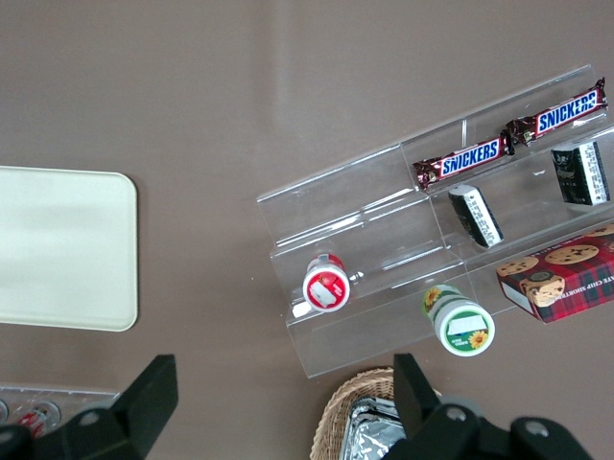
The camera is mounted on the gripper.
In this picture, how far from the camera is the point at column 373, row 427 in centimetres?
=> 54.9
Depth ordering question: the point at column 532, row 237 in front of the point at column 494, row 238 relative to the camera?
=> Nope
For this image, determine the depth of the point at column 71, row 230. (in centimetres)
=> 60.9
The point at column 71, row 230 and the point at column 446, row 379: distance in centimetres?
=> 64.2
